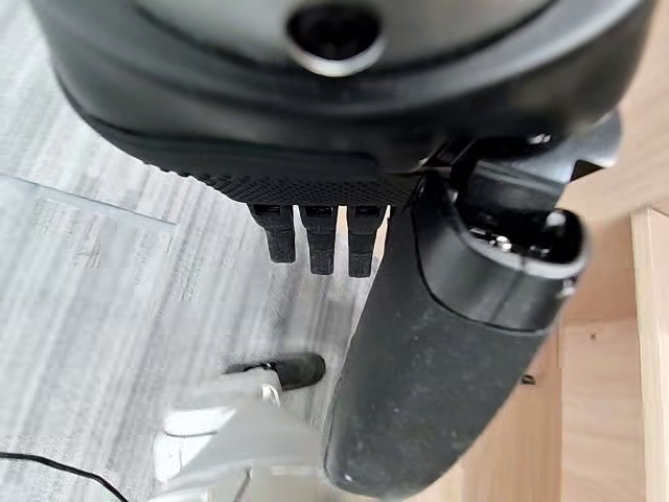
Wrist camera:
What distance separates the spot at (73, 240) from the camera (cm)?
54.8
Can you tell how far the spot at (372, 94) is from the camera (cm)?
4.8
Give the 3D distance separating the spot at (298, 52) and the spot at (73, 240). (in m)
0.685
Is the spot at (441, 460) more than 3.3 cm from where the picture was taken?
Yes.
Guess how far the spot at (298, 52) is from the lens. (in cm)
4.5
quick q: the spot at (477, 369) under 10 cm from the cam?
Yes.
